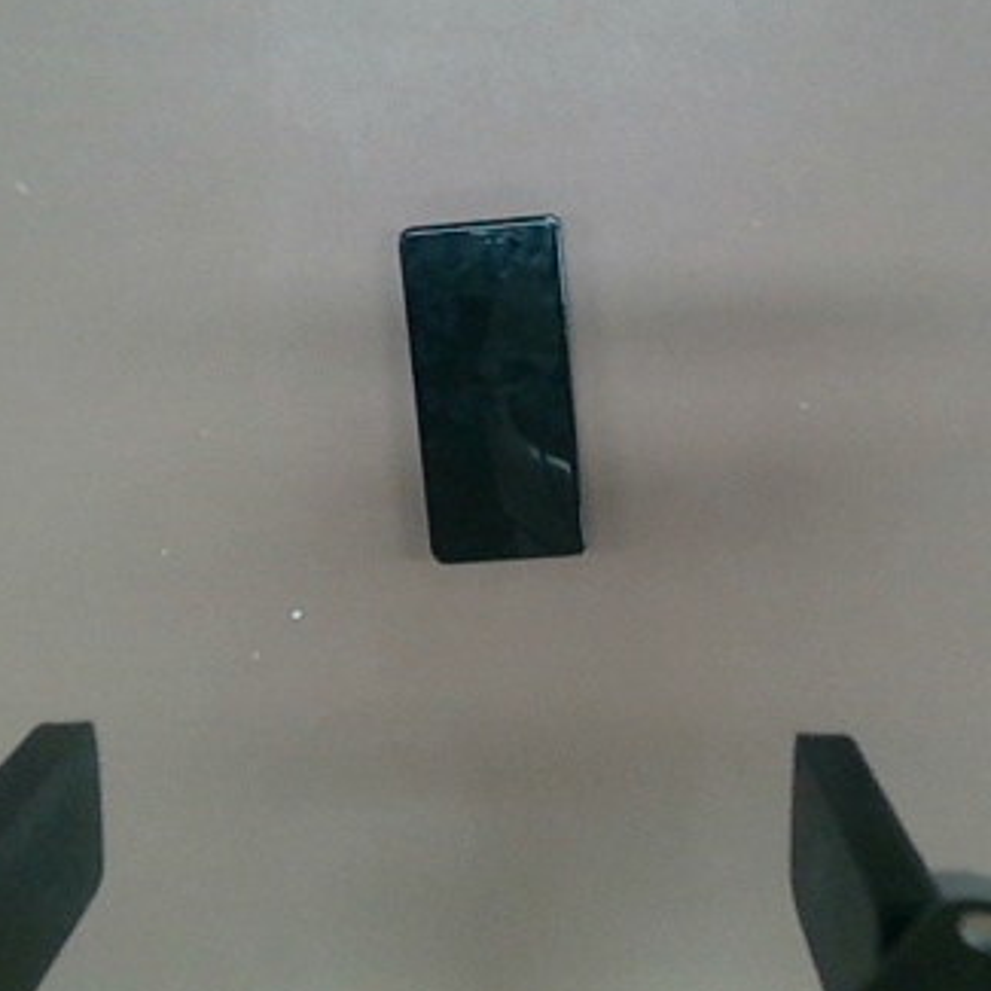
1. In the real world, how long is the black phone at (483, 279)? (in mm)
155 millimeters
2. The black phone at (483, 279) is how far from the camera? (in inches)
20.8 inches
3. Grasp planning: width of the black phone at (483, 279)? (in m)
0.072 meters
